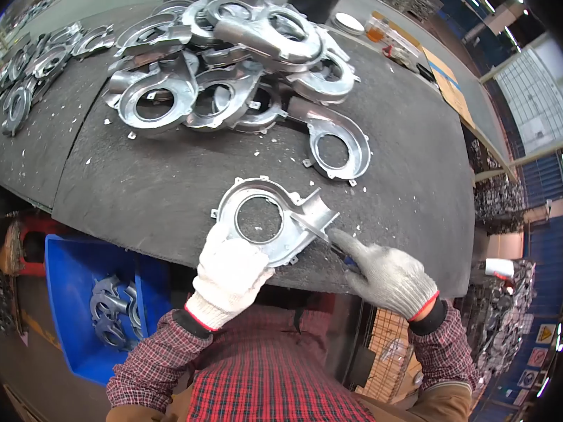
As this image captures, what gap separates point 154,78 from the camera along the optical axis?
0.319 metres

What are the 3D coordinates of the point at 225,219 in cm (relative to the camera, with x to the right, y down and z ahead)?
(-9.6, 1.4, 36.4)

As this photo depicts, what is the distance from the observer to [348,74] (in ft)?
1.235

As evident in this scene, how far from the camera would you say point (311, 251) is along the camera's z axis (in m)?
0.399

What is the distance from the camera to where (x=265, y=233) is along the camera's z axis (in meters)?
0.381

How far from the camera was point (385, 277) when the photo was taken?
259 millimetres

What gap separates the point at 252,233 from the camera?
376mm

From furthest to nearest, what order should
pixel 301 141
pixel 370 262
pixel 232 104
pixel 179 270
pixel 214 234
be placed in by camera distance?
pixel 179 270 > pixel 301 141 > pixel 232 104 > pixel 214 234 > pixel 370 262

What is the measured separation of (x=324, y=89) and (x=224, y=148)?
0.221 m

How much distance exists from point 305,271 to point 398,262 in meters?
0.175

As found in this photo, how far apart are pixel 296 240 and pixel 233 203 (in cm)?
13.0

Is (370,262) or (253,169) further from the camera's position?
(253,169)

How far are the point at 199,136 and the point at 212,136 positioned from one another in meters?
0.026

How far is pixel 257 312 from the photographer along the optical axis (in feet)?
1.577

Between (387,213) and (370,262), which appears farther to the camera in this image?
(387,213)

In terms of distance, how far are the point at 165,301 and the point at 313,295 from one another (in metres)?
0.436

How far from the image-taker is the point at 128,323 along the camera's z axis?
628 mm

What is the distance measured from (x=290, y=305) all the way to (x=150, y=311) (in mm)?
395

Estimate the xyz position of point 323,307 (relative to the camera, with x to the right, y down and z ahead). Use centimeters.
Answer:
(12.0, 27.1, 56.2)

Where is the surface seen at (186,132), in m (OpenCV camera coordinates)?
(-0.183, -0.155, 0.374)

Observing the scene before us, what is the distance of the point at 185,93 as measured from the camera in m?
0.350

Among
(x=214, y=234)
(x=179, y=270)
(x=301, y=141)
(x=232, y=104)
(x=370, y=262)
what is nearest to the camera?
(x=370, y=262)

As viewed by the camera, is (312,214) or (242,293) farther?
(312,214)
